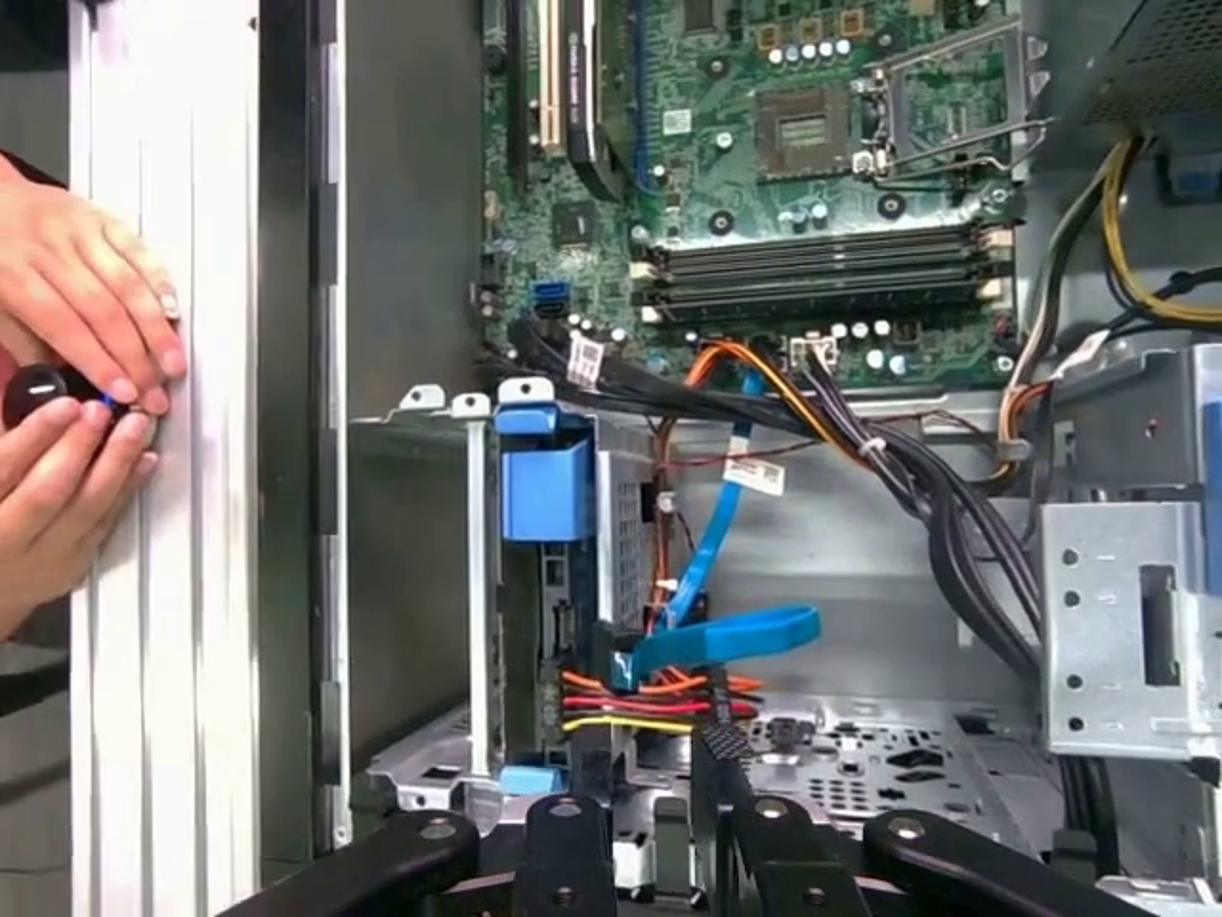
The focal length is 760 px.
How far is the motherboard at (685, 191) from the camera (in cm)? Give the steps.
Physical span ~ 25.0 cm
Edges: (486, 188), (1020, 198)
Span in the image = sqrt((1020 - 486)**2 + (198 - 188)**2) = 534 px
Depth = focal length * physical span / span in the image = 760 * 25.0 / 534 = 35.6 cm
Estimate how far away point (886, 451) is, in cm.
28.2
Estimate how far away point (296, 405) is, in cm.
22.7
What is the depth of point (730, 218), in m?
0.353
